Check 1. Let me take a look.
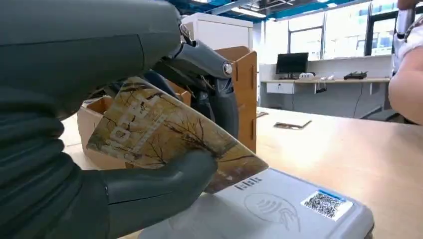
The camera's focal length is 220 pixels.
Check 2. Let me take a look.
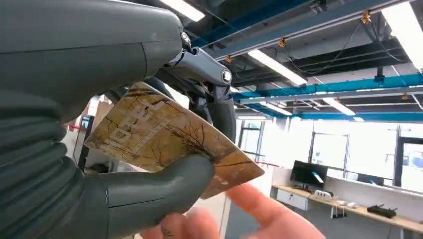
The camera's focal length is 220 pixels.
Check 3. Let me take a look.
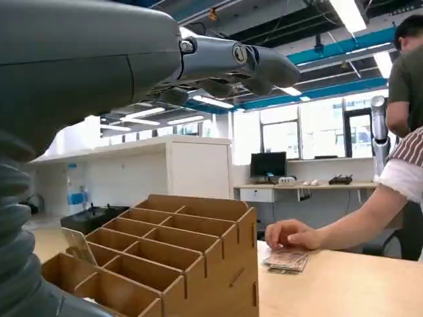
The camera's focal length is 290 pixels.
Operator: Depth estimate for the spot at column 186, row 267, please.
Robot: approx. 261 mm
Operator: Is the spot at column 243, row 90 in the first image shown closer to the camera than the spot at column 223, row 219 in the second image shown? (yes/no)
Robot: yes
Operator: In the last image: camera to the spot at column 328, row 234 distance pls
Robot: approx. 556 mm
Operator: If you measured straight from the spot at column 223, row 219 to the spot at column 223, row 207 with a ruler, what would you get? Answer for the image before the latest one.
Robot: approx. 25 mm
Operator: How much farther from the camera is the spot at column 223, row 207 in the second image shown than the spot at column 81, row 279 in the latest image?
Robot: 155 mm
